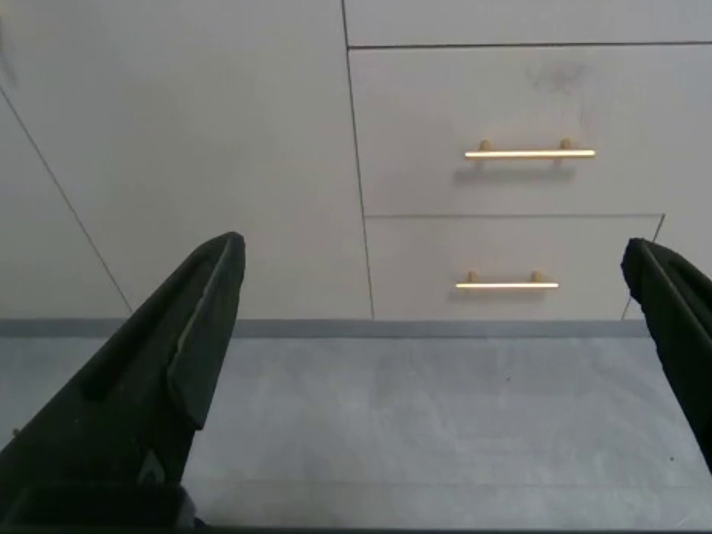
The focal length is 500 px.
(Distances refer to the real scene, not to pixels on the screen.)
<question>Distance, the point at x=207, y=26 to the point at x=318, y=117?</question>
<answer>13.7 centimeters</answer>
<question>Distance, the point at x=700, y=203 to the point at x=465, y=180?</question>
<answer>29.9 centimeters</answer>
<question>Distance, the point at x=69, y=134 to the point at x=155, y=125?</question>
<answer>11.0 centimeters</answer>
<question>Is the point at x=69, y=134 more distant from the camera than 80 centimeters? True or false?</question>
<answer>False</answer>
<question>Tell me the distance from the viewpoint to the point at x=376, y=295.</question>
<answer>75.3 centimeters</answer>
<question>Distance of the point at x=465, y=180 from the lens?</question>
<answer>59.9 centimeters</answer>
